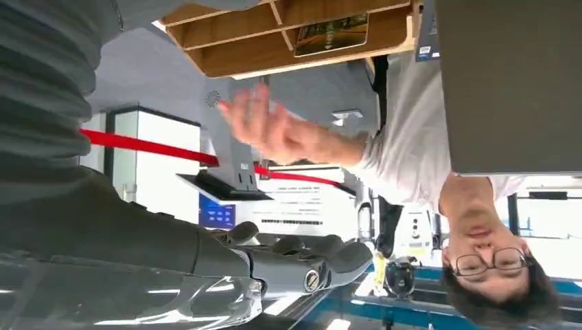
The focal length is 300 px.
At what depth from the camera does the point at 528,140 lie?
0.218m

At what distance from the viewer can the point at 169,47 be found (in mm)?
2016

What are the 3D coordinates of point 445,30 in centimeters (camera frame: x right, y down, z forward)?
(14.5, -12.8, 27.5)

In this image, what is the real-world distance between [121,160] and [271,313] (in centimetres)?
282.1

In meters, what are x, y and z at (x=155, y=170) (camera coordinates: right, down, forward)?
(-1.537, 0.032, 3.354)

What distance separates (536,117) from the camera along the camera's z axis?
0.728 feet

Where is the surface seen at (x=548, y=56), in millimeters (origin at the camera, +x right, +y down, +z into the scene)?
(207, -89, 236)

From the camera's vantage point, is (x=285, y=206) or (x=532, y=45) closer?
(x=532, y=45)

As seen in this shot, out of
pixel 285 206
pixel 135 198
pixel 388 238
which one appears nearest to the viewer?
pixel 388 238

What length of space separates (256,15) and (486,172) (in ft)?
0.730

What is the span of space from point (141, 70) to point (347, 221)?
6.288m

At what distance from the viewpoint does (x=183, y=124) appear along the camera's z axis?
12.830 feet

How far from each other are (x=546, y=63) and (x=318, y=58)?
18.1 centimetres

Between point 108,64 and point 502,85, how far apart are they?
8.712 ft

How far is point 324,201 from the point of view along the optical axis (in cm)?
791.8

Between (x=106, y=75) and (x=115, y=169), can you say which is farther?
(x=115, y=169)

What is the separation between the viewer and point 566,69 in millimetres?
228

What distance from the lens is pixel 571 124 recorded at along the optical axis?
8.39 inches

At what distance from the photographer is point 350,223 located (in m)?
7.612

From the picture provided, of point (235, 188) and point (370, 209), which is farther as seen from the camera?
point (370, 209)

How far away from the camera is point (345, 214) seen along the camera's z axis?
768.2 cm

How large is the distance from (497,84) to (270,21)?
19.4 cm

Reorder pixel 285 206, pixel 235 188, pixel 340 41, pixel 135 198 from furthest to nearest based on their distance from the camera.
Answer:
pixel 285 206
pixel 135 198
pixel 235 188
pixel 340 41
